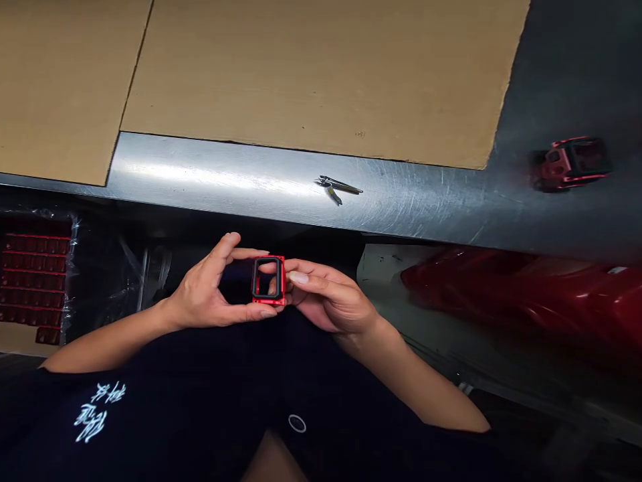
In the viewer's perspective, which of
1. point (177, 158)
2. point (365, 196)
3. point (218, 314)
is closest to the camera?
point (218, 314)

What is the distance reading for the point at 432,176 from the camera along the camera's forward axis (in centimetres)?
35.3

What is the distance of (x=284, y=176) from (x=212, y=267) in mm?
187

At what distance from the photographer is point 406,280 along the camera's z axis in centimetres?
129.2

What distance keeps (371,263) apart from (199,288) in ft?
3.732

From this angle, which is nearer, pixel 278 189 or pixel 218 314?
pixel 218 314

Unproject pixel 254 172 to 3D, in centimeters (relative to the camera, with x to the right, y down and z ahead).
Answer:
(-8.1, -12.1, 27.0)

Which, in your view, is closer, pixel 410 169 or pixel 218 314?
pixel 218 314

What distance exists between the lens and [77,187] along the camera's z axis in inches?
7.28

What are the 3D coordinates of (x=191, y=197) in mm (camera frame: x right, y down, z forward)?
(-163, -78, 242)

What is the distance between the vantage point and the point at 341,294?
21.6cm

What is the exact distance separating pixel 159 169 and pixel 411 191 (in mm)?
334

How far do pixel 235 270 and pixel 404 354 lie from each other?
0.207 metres

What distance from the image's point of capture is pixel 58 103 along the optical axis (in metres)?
0.163

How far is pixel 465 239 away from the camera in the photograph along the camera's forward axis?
0.374 m

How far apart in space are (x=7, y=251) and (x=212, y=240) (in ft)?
2.056

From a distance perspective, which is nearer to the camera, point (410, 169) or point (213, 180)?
point (213, 180)

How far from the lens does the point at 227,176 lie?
0.848ft

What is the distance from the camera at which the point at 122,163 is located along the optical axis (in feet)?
0.672

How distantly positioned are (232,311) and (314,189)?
223mm

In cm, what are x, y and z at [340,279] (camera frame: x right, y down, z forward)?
(1.7, 5.3, 25.1)

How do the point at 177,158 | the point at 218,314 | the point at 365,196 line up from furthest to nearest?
the point at 365,196 > the point at 177,158 > the point at 218,314

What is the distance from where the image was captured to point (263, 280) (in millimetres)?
227
